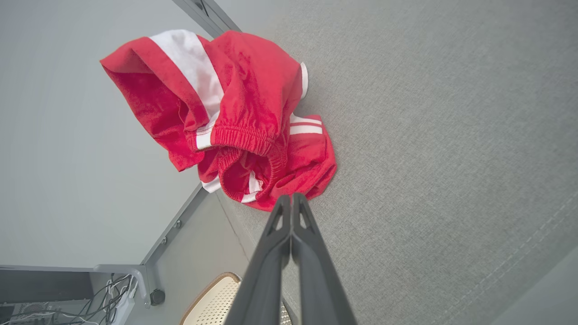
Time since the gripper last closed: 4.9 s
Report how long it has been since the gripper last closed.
It has been 4.9 s since the gripper last closed.
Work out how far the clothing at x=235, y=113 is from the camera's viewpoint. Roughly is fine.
18 cm
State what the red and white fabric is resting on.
The red and white fabric is resting on a grey surface.
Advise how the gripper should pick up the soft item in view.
Pinch a raised fold and lift.
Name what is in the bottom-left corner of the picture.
A tangle of cables is in the bottom-left corner.
